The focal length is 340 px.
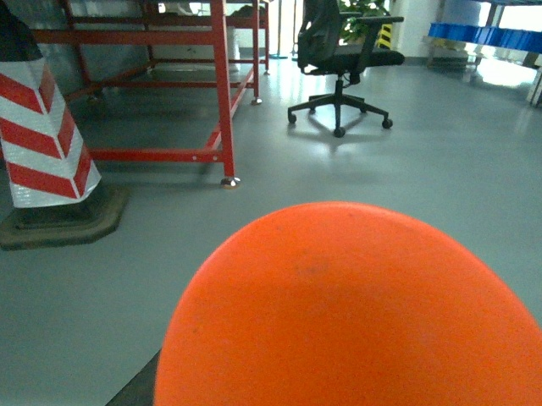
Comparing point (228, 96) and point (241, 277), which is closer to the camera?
point (241, 277)

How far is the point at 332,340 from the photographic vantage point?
0.212 ft

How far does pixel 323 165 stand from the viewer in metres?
1.614

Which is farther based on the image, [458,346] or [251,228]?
[251,228]

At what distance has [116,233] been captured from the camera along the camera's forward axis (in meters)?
1.123

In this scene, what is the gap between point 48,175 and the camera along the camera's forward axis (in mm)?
1039

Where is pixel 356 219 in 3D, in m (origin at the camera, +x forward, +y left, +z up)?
(0.088, -0.020, -0.002)

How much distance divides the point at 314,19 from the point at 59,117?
1.489 m

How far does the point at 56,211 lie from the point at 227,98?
67.8 centimetres

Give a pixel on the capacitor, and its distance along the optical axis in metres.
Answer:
(346,314), 0.067 metres

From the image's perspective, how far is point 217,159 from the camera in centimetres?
135.0

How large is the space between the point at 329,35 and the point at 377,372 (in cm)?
200.1

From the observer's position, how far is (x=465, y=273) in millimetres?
76

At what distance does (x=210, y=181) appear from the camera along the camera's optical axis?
145.1cm

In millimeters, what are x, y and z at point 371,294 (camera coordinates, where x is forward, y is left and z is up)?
(70, -19, -17)

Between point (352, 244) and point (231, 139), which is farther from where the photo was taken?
point (231, 139)

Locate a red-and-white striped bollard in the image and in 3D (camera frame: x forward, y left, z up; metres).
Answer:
(37, 127), at (0.983, 0.693, 0.244)

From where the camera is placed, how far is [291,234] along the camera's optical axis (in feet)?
0.280

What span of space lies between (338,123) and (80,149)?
131.7 centimetres
